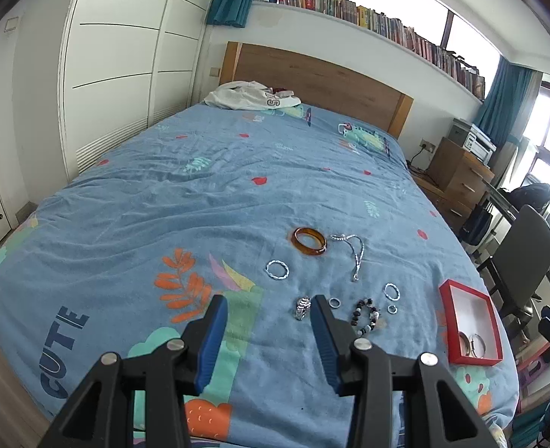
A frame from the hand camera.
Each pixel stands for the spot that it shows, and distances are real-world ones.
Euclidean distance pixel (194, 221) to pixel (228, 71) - 67.6 inches
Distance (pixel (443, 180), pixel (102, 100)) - 95.7 inches
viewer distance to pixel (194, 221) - 16.8 inches
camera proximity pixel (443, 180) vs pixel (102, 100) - Pixel (102, 100)
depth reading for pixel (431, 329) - 13.9 inches
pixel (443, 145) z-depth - 64.0 inches
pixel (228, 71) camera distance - 62.1 inches
